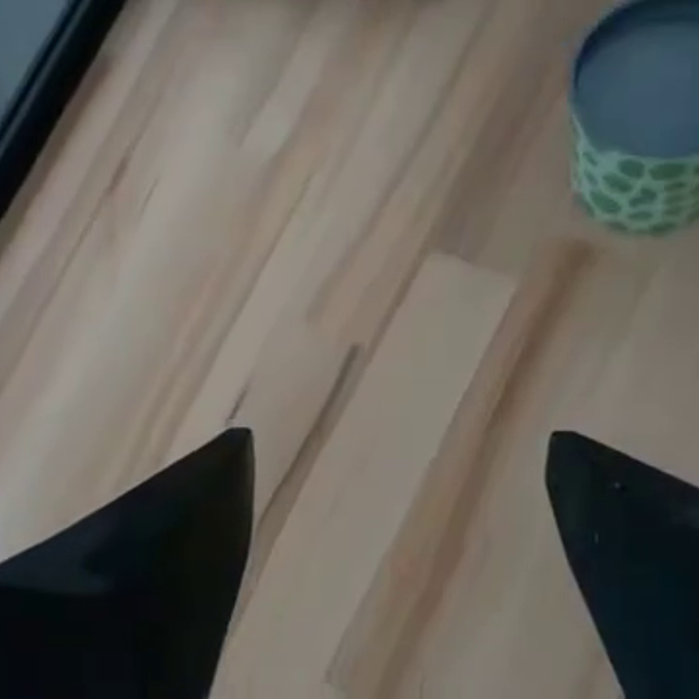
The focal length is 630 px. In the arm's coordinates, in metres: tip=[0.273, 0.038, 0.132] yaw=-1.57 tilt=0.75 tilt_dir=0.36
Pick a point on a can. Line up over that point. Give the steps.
Can: at (678, 105)
Spot straight below the gripper: (500, 527)
Offset right in the picture ≈ 0.073 m
Offset up in the picture ≈ 0.127 m
Picture right, in the arm's axes = (cos(yaw), sin(yaw)) = (cos(-1.57), sin(-1.57)) = (0.001, -1.000)
Picture up, in the arm's axes = (-sin(yaw), cos(yaw)) = (1.000, 0.001)
Move = offset right × picture right + offset up × picture up = 0.073 × (0.001, -1.000) + 0.127 × (1.000, 0.001) = (0.127, -0.073) m
Target = tip + move = (0.273, 0.038) + (0.127, -0.073) = (0.400, -0.035) m
Distance to move = √(0.127² + (-0.073)²) = 0.146 m
Lined up to begin with (within 0.02 m)? 0.146 ≥ 0.02, so no
